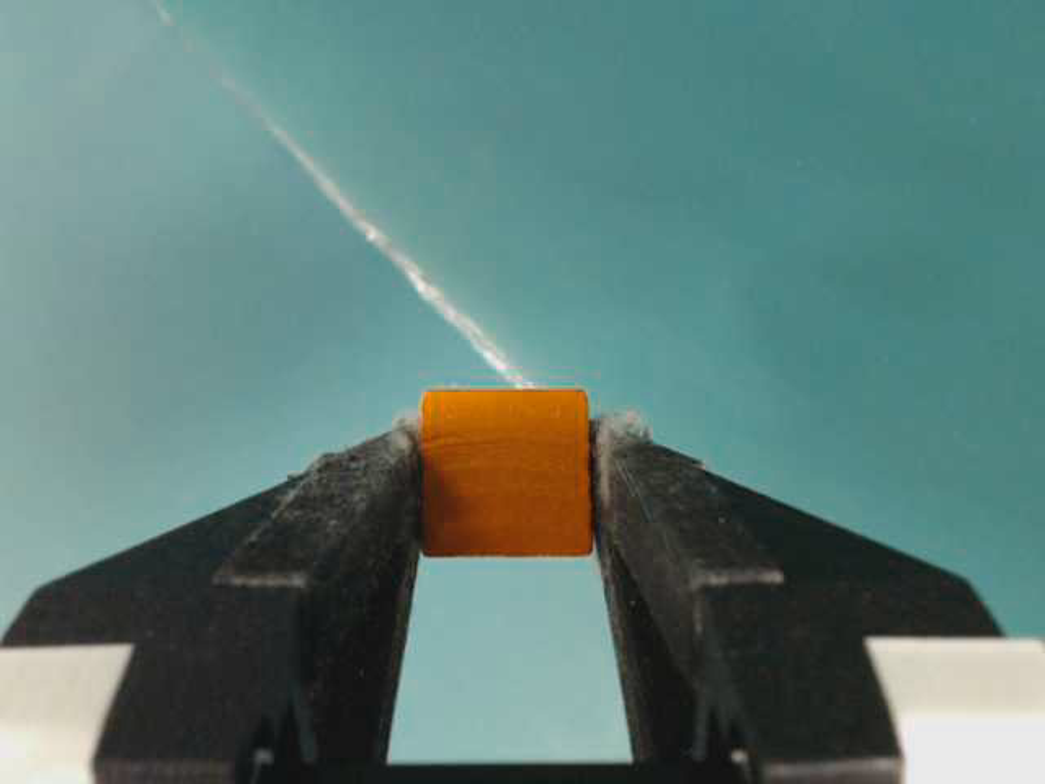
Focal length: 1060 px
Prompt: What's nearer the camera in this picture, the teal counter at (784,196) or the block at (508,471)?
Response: block

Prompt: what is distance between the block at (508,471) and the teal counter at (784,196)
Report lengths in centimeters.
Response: 20.7

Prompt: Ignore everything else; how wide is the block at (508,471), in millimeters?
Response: 23

